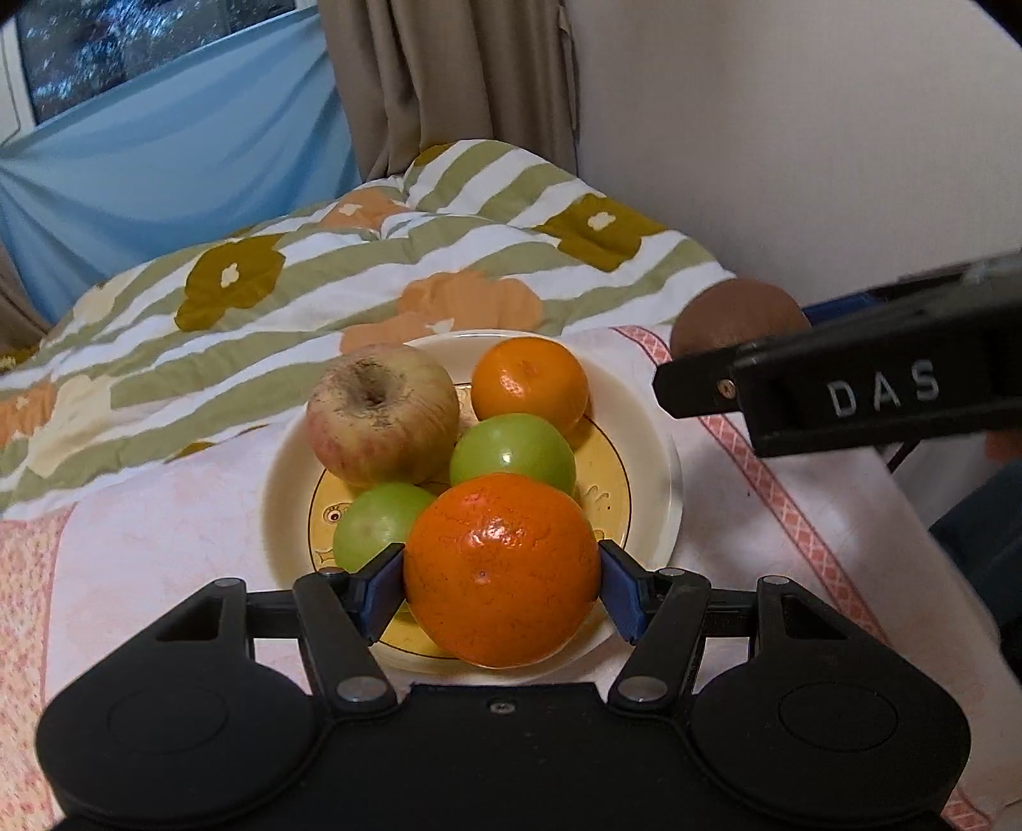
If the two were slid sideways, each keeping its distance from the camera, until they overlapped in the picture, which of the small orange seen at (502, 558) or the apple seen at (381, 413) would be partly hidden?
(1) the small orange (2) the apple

(2) the apple

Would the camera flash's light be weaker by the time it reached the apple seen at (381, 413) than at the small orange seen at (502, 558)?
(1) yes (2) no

(1) yes

